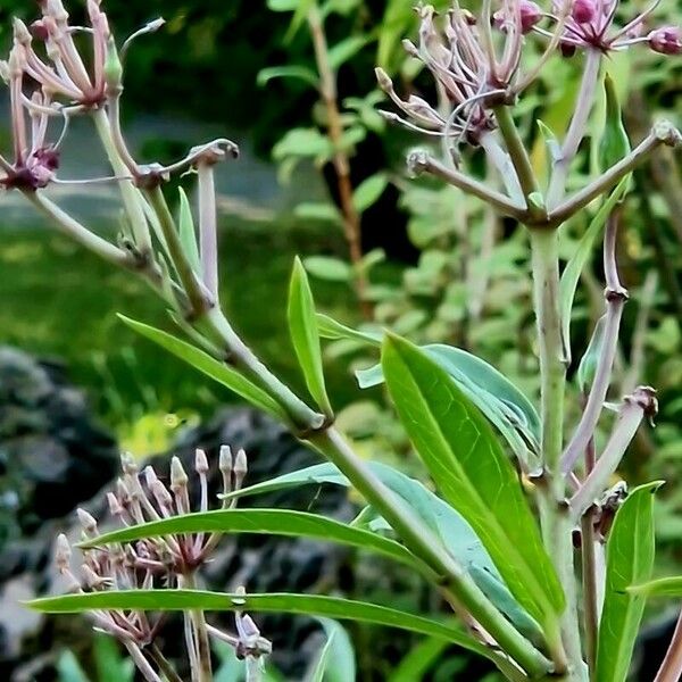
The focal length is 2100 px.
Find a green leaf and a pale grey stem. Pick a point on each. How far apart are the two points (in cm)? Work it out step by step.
Green leaf: pixel (260, 607), depth ≈ 56.7 cm
Pale grey stem: pixel (605, 356), depth ≈ 58.3 cm
Offset across the image ≈ 11.6 cm
Depth offset = 58.3 - 56.7 = 1.6 cm
Total distance = sqrt(offset across the image^2 + depth offset^2) = sqrt(11.6^2 + 1.6^2) = 11.7 cm
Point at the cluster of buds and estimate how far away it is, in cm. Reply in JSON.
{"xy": [157, 555], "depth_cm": 62.6}
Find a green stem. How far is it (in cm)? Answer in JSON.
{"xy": [554, 434], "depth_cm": 55.9}
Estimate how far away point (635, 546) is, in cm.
57.1
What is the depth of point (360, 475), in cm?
53.1
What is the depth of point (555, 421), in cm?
55.8
